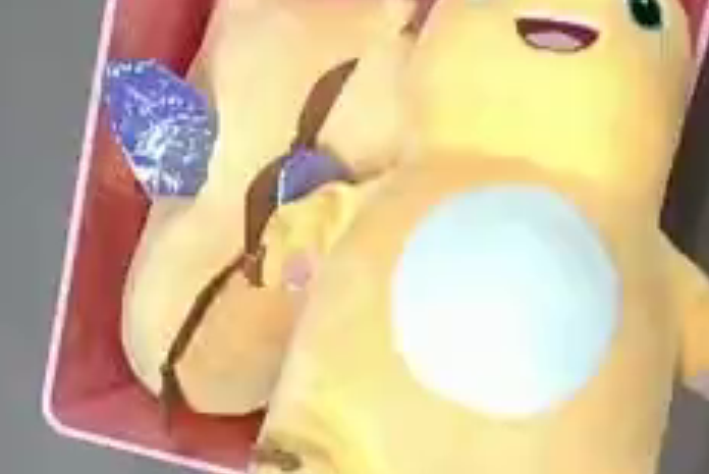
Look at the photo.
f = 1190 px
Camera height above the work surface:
60.2 cm
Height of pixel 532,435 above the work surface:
21.7 cm
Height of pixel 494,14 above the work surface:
15.1 cm
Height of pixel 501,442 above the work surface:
21.7 cm
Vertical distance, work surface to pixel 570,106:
16.9 cm
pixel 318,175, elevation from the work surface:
13.1 cm
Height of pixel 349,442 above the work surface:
20.5 cm
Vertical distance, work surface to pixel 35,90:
0.0 cm
